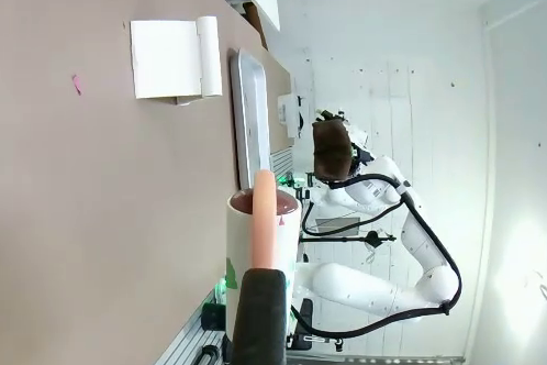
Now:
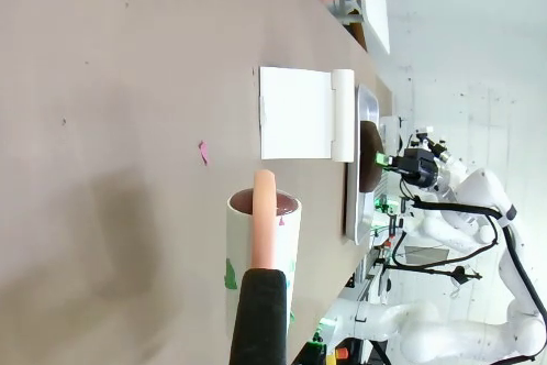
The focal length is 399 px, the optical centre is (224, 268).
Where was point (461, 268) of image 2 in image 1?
[374, 233]
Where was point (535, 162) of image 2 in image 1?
[439, 126]
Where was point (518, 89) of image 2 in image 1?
[417, 59]
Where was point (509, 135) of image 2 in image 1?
[410, 104]
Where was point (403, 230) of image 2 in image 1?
[310, 200]
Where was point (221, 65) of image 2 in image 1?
[93, 16]
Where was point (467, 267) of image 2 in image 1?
[380, 231]
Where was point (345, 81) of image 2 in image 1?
[209, 26]
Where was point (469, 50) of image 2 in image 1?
[366, 26]
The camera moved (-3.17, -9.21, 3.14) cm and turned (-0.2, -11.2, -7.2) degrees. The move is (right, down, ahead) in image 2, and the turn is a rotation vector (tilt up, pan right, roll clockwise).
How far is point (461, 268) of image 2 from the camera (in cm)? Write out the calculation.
Same point in image 1: (374, 233)
Lens distortion: too large to triangulate
Estimated depth ≈ 231.2 cm
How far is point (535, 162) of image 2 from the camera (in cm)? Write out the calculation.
Same point in image 1: (439, 126)
Lens distortion: too large to triangulate
Estimated depth ≈ 280.2 cm
